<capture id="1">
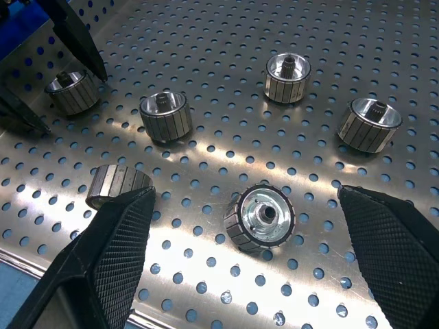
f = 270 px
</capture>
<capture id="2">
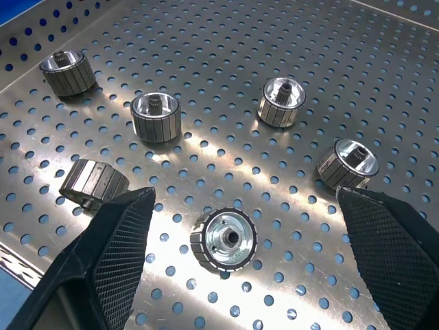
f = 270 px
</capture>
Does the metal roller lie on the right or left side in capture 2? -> left
